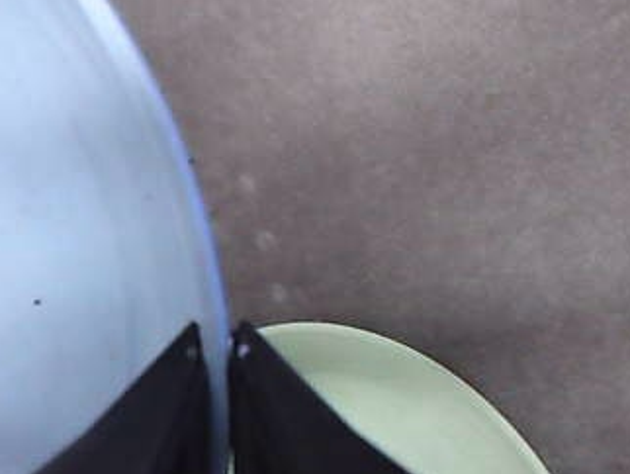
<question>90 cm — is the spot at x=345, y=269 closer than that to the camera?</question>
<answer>yes</answer>
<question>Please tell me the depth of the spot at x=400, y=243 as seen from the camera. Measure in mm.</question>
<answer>about 345 mm</answer>
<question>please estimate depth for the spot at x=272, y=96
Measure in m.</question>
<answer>about 0.374 m</answer>
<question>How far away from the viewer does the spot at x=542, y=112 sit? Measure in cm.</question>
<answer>about 31.8 cm</answer>
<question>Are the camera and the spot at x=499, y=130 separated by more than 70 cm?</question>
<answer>no</answer>
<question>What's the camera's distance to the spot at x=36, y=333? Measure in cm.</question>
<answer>about 15.8 cm</answer>
